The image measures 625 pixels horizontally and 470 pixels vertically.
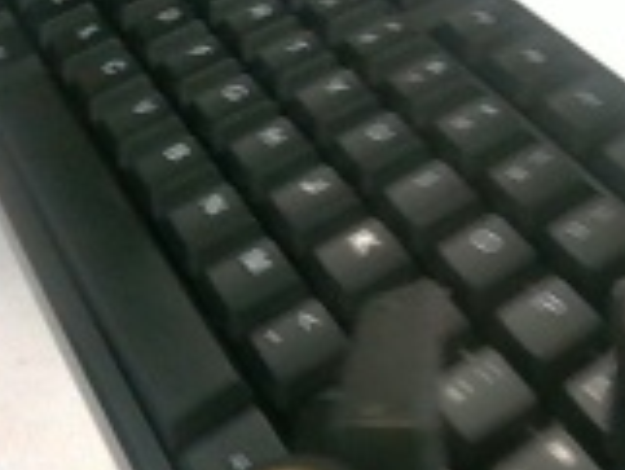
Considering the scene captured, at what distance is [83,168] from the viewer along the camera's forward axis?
0.198 meters

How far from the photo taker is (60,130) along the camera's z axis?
0.682 ft

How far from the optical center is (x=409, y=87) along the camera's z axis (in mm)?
189

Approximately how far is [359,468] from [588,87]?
130 mm

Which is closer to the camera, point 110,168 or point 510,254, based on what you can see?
point 510,254

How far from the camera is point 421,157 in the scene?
17.6 centimetres

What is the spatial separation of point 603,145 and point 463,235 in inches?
1.49

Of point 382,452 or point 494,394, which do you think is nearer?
point 382,452

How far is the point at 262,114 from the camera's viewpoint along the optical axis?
195 millimetres

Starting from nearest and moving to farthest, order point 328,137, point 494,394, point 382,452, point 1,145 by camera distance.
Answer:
1. point 382,452
2. point 494,394
3. point 328,137
4. point 1,145

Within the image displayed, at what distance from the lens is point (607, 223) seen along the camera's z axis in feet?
0.502

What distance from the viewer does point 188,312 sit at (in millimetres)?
164

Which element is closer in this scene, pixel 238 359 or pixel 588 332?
pixel 588 332

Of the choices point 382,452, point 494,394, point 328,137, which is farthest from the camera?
point 328,137

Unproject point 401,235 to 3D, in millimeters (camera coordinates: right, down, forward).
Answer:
(18, 0, 168)

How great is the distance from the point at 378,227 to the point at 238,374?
3.9 centimetres

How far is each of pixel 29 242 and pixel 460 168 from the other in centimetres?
9.3

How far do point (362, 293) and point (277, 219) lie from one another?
29 mm

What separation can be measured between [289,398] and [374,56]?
89 millimetres

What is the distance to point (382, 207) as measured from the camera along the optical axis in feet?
0.563

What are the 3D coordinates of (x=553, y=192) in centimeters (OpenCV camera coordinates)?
(4.7, -0.8, 16.1)

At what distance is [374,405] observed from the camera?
0.076 m

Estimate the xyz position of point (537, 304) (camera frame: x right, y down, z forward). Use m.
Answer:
(0.040, 0.012, 0.145)
